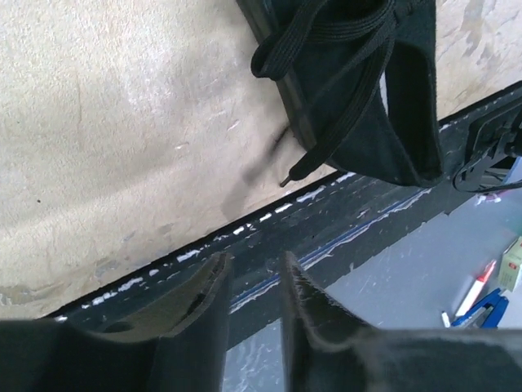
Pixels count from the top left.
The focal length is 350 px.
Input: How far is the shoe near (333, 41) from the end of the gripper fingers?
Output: About 0.094 meters.
